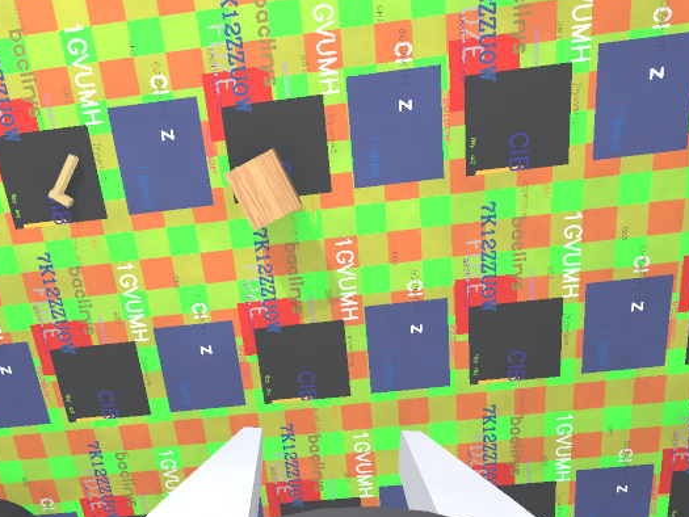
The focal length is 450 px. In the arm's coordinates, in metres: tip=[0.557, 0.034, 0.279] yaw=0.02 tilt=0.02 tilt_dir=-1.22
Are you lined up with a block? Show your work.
Block: pixel (263, 189)
Going straight down, the gripper lands at: (309, 261)
Gap right in the image ≈ -0.030 m
Gap up in the image ≈ 0.054 m
Image right, in the arm's axes = (cos(yaw), sin(yaw)) = (cos(0.02), sin(0.02)) = (1.000, 0.020)
Image up, in the arm's axes = (-sin(yaw), cos(yaw)) = (-0.020, 1.000)
Move = gap right × image right + gap up × image up = -0.030 × (1.000, 0.020) + 0.054 × (-0.020, 1.000) = (-0.031, 0.053) m
Target = tip + move = (0.557, 0.034) + (-0.031, 0.053) = (0.526, 0.087) m
Length of the move = √((-0.031)² + 0.053²) = 0.061 m
Lined up (within 0.02 m)? 0.061 ≥ 0.02, so no
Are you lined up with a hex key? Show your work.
Hex key: pixel (64, 181)
Going straight down, the gripper lands at: (309, 261)
Gap right in the image ≈ -0.166 m
Gap up in the image ≈ 0.055 m
Image right, in the arm's axes = (cos(yaw), sin(yaw)) = (cos(0.02), sin(0.02)) = (1.000, 0.020)
Image up, in the arm's axes = (-sin(yaw), cos(yaw)) = (-0.020, 1.000)
Move = gap right × image right + gap up × image up = -0.166 × (1.000, 0.020) + 0.055 × (-0.020, 1.000) = (-0.167, 0.052) m
Target = tip + move = (0.557, 0.034) + (-0.167, 0.052) = (0.390, 0.086) m
Length of the move = √((-0.167)² + 0.052²) = 0.175 m
Lined up (within 0.02 m)? 0.175 ≥ 0.02, so no
